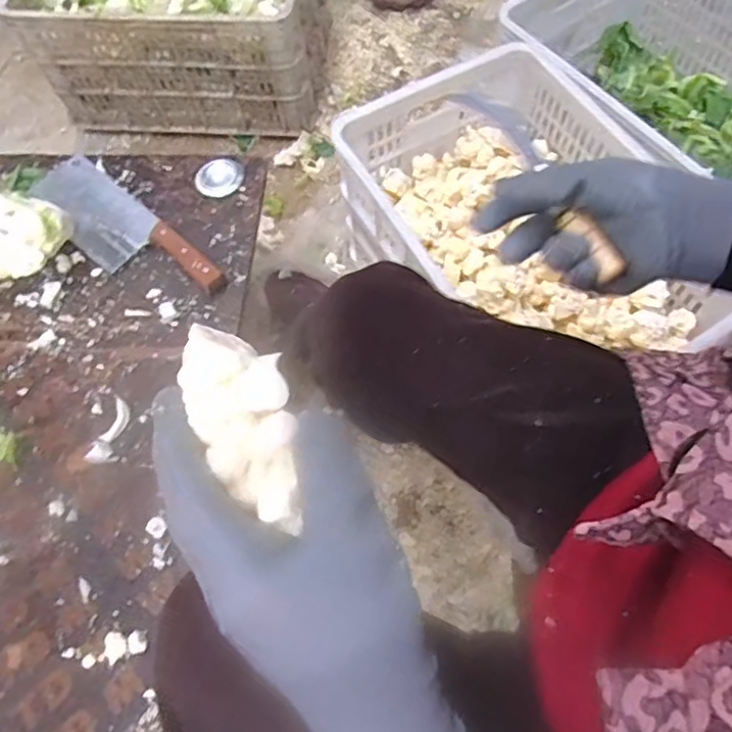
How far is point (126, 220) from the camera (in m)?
0.794
